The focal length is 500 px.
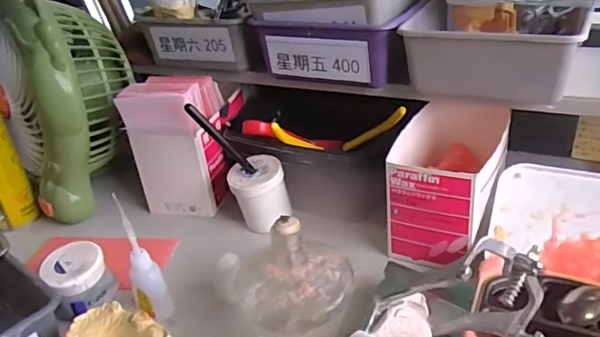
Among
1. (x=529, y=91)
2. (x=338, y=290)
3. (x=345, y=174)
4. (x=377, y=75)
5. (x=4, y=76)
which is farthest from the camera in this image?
(x=4, y=76)

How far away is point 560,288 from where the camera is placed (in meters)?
0.361

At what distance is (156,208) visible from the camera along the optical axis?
60.1cm

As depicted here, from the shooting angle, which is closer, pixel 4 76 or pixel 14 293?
pixel 14 293

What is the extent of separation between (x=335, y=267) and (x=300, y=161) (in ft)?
0.559

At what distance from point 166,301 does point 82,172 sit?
216mm

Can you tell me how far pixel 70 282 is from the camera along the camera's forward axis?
43.4 cm

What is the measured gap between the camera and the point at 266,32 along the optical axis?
53.7cm

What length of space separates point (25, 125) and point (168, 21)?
0.207m

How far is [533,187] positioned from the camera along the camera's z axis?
1.447ft

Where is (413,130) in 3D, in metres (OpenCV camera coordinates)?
(0.116, -0.039, 0.506)

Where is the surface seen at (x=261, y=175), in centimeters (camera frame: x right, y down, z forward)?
(-3.9, 0.7, 52.2)

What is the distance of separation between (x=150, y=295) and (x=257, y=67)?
0.283 meters

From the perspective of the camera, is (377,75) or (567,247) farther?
(377,75)

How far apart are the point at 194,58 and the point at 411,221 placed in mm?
335

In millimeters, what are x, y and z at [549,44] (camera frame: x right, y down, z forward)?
(205, -102, 402)

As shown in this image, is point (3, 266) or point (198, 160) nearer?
point (3, 266)

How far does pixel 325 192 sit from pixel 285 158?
5.9cm

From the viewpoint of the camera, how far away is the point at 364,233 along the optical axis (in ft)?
1.870

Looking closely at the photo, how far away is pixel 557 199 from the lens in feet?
1.409

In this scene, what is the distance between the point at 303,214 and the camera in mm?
564

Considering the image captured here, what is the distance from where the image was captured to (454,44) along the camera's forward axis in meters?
0.440

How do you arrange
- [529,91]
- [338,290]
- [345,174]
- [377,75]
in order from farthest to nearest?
[345,174] → [377,75] → [529,91] → [338,290]
